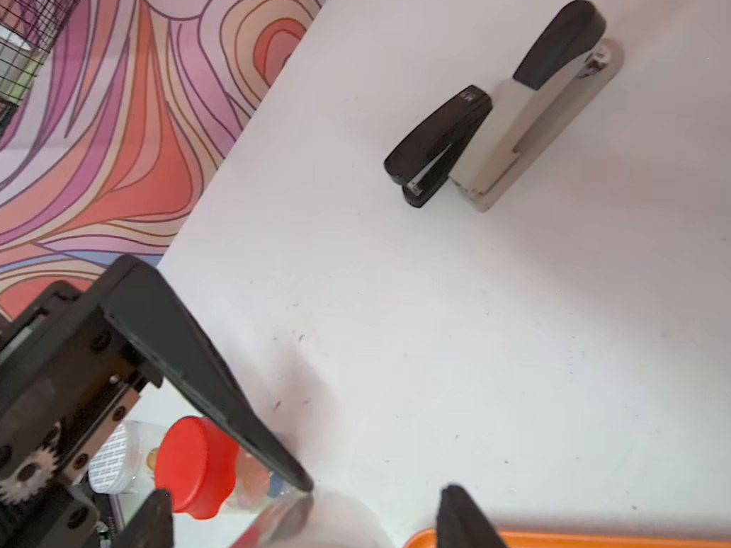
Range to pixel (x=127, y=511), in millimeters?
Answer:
526
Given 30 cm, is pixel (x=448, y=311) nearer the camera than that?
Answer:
no
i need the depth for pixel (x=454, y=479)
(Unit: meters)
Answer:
0.352
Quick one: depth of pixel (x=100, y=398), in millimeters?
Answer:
180
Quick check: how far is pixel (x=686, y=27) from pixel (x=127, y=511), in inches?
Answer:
26.4
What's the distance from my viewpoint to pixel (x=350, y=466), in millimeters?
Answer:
400
